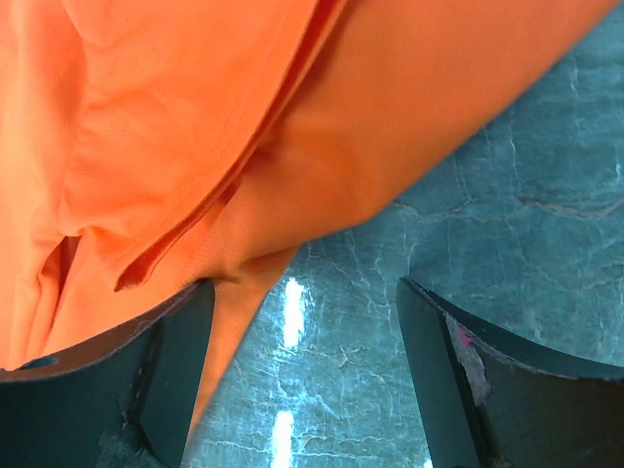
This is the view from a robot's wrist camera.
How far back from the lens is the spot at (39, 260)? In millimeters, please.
That's 184 millimetres.
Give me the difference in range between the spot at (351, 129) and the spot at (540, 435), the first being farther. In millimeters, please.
Estimated 68 millimetres.
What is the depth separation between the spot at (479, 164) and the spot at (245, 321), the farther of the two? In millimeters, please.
The gap is 42 millimetres.
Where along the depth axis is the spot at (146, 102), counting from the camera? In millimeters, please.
About 145 millimetres from the camera.
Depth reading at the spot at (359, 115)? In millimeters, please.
I'd say 127 millimetres.
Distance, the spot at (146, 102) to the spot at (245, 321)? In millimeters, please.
Looks like 100 millimetres.
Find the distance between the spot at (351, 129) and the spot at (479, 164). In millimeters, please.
Best guess: 46 millimetres.
